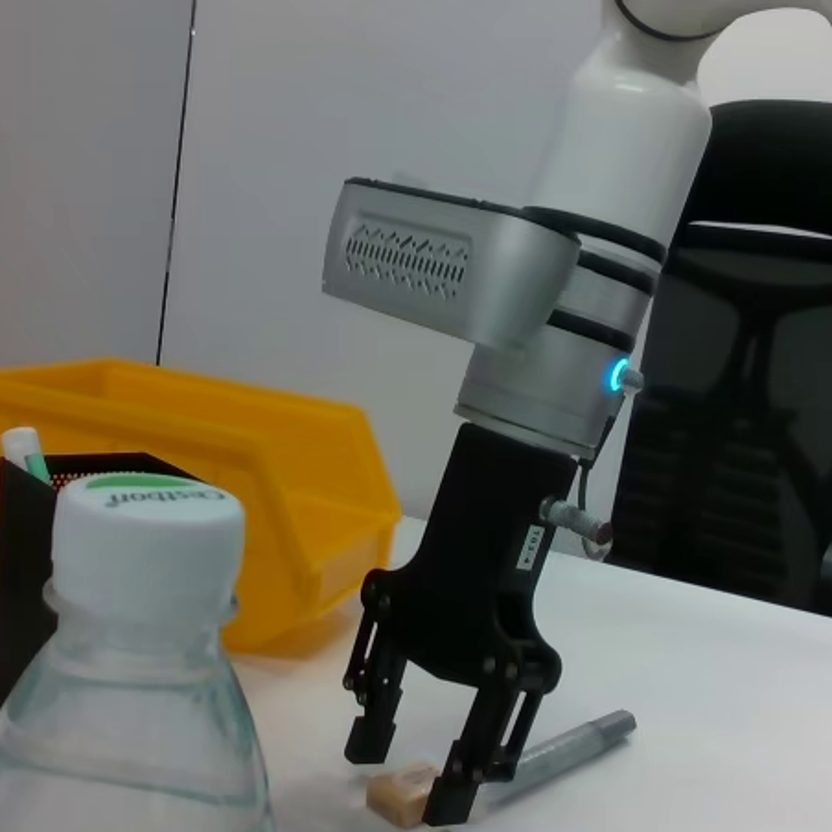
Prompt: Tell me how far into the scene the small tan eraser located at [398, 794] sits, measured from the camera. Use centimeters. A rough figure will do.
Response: 44 centimeters

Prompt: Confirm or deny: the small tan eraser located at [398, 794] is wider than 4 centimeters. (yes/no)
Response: no

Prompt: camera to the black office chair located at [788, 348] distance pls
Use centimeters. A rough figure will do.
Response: 173 centimeters

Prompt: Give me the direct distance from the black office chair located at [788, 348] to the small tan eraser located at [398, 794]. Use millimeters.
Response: 1480 millimeters

